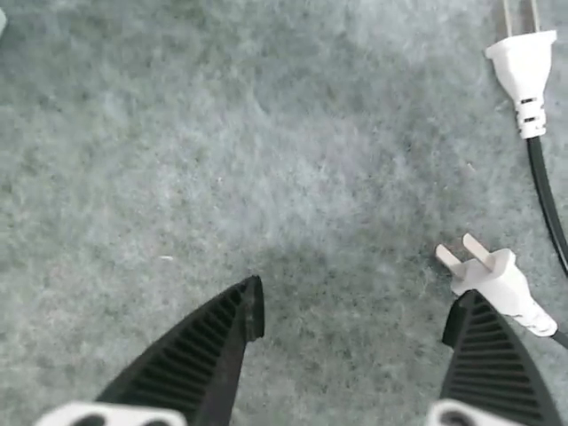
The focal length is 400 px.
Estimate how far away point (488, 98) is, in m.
0.166
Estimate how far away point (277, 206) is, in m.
0.149
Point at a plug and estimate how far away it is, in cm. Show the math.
Pixel: (521, 58)
Edge pixels: (494, 65), (549, 72)
Span in pixels = √((549 − 494)² + (72 − 65)²) = 55 px
True span ≈ 2.2 cm
Distance from the camera = focal length × true span ÷ span in pixels = 400 × 2.2 ÷ 55 = 16.0 cm
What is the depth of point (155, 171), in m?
0.140
